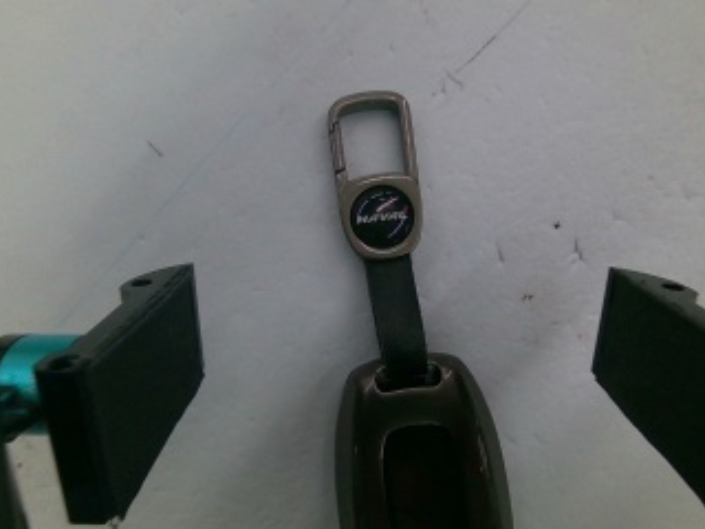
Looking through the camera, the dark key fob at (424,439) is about 0.110 meters away.
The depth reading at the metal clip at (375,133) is 0.126 meters.
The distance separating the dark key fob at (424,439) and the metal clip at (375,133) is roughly 0.077 meters.
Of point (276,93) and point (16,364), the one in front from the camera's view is point (16,364).
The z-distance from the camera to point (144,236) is 0.128 meters.
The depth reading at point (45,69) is 0.127 meters.
